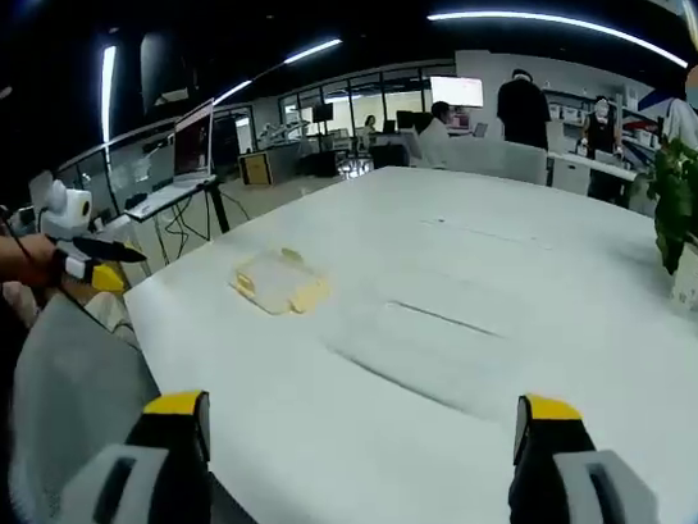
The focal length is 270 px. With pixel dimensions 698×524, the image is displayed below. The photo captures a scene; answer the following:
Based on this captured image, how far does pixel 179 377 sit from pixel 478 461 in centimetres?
33.4

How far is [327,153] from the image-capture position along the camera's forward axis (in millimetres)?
4962

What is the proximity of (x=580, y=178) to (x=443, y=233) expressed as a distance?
243.7 cm

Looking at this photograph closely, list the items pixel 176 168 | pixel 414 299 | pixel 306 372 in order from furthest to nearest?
1. pixel 176 168
2. pixel 414 299
3. pixel 306 372

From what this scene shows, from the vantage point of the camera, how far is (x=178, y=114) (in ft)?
14.996

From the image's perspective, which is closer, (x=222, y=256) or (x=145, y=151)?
(x=222, y=256)

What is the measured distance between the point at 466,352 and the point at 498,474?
14.1 cm

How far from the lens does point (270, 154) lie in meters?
4.614

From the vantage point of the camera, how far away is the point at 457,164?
1.055m

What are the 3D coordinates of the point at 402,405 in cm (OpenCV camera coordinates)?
(4.8, 13.1, 22.0)

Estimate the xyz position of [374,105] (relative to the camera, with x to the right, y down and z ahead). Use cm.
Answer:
(53.8, -348.3, 528.6)

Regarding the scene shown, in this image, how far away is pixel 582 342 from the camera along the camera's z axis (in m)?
0.226

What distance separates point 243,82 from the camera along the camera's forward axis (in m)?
4.638

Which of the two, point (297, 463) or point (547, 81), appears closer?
point (297, 463)

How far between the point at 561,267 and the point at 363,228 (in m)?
0.415

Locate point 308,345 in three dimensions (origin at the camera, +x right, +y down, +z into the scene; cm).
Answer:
(-4.9, 9.7, 30.5)

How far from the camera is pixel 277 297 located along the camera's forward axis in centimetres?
39.0

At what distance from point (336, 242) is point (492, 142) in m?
0.858

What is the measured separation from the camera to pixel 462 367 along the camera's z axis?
0.804 ft

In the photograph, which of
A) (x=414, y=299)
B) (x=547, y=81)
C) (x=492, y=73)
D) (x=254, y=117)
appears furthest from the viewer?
(x=254, y=117)

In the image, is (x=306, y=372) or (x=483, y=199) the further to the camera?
(x=483, y=199)

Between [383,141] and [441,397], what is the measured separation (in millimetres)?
4887

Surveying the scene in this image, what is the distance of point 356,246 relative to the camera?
1.690 ft
